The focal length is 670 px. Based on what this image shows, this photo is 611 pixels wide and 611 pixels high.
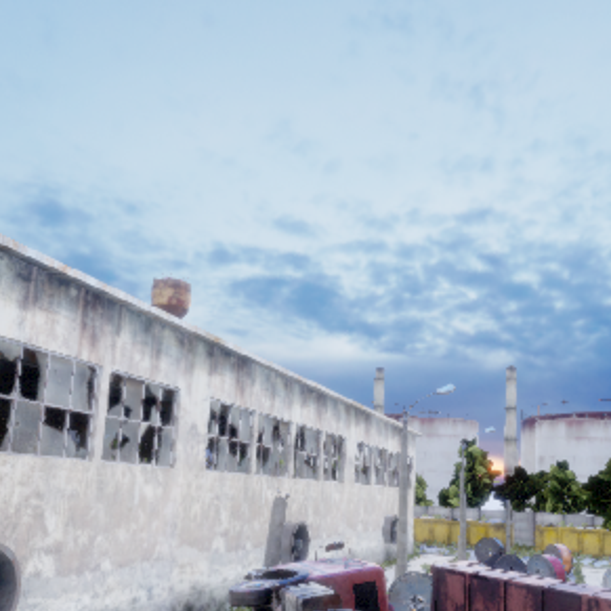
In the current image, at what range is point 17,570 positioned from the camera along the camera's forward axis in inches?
557

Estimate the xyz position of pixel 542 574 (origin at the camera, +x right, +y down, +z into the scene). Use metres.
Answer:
(12.81, 14.71, 34.83)

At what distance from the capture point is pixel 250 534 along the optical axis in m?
26.2

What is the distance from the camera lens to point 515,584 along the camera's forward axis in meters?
14.7

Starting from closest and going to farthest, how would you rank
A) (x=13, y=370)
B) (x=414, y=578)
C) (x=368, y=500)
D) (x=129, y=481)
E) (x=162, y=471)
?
1. (x=129, y=481)
2. (x=162, y=471)
3. (x=414, y=578)
4. (x=13, y=370)
5. (x=368, y=500)

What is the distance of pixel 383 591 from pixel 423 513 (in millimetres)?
62037

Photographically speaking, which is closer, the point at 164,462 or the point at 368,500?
the point at 164,462

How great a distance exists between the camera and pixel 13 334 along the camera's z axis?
1557 centimetres

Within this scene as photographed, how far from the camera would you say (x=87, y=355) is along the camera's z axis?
17.9 m

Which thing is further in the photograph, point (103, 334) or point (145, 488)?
point (145, 488)

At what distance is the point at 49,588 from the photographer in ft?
52.0

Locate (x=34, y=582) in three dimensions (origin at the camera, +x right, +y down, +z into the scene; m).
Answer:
(-6.47, 6.71, 15.45)

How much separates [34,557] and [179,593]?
22.9 feet

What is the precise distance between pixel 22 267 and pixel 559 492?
68202mm

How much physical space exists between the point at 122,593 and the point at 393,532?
30.0m

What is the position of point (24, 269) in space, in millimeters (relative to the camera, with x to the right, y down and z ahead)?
(-6640, -709, 16065)

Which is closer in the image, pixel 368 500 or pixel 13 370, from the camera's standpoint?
pixel 13 370

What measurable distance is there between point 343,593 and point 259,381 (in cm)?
1353

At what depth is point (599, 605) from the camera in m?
12.7

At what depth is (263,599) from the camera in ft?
47.1

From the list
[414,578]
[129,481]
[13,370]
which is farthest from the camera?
[13,370]

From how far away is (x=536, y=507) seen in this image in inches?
2883

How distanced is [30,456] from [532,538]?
65.2m
